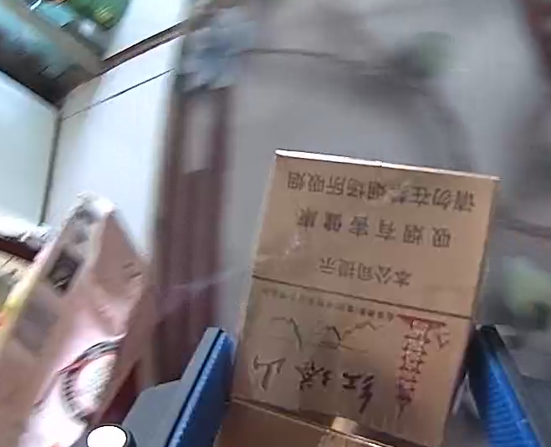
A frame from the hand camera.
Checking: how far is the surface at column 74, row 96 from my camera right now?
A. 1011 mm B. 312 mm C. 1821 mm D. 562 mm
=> C.
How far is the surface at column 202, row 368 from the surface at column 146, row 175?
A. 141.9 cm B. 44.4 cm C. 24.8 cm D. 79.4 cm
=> A.
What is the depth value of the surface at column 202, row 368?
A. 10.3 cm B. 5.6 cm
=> A.
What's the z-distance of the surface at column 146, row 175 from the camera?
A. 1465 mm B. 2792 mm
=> A.
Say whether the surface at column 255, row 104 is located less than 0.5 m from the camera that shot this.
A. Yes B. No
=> A.
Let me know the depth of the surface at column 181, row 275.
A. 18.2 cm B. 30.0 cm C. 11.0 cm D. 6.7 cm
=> B.
